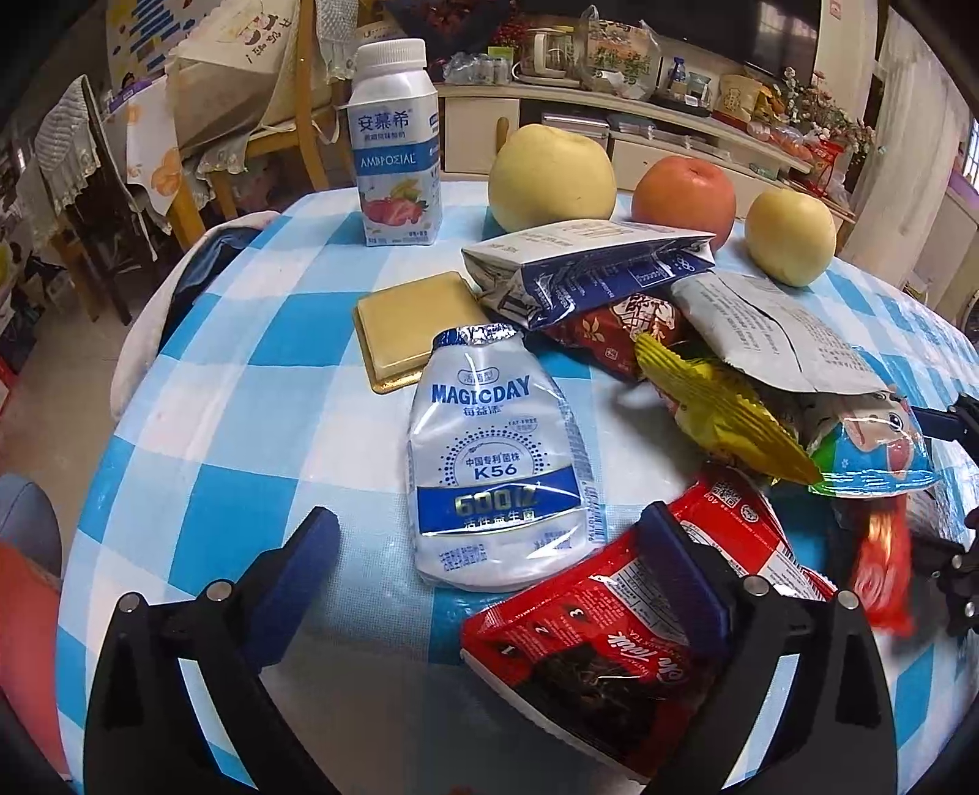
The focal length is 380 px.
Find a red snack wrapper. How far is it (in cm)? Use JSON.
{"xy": [610, 329], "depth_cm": 14.7}
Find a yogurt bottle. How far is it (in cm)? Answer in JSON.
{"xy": [392, 109], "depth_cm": 14.9}
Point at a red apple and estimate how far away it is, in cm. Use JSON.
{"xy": [684, 191], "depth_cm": 18.5}
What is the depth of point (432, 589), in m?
0.106
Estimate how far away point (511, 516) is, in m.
0.102
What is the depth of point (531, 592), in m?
0.098
